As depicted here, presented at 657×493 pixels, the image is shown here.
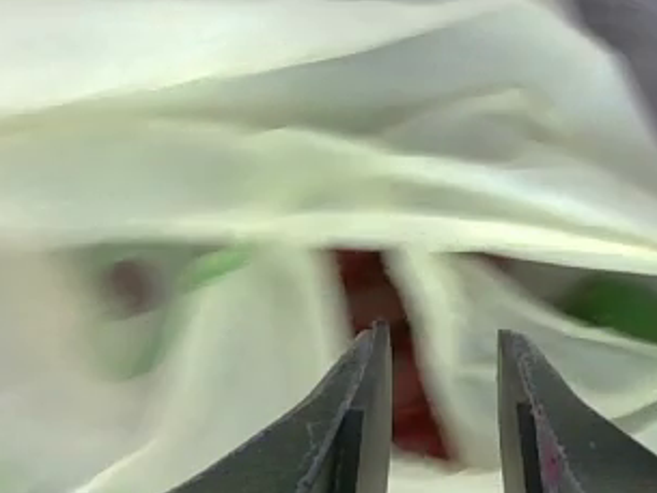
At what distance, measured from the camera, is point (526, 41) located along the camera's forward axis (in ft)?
0.85

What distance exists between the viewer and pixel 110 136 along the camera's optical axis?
230 millimetres

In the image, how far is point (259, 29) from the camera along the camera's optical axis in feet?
0.71

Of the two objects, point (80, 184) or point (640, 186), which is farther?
point (640, 186)

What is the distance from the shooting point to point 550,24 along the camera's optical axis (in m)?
0.26

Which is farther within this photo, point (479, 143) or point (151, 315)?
point (151, 315)

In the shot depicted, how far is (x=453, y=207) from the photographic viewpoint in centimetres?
23.9

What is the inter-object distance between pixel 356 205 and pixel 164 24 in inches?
2.73

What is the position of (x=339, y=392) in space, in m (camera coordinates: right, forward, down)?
(0.002, 0.115, 0.020)

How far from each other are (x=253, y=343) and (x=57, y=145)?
0.10 metres

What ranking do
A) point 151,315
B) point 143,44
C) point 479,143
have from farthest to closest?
point 151,315
point 479,143
point 143,44

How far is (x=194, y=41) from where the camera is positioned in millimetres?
215

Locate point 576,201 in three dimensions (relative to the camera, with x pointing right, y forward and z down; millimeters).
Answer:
(72, 238, -13)

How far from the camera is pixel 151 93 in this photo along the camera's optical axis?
0.23 metres

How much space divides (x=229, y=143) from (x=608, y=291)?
15.0cm

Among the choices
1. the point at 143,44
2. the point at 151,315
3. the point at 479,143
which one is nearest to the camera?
the point at 143,44

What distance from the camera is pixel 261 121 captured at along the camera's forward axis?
0.814ft

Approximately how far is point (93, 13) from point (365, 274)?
130 mm

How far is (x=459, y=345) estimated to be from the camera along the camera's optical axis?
0.28m

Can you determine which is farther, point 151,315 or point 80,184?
point 151,315

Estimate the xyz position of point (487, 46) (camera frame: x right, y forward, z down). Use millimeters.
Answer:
(49, 257, -62)

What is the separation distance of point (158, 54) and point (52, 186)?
44mm

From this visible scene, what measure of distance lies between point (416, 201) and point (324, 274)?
6.6 centimetres
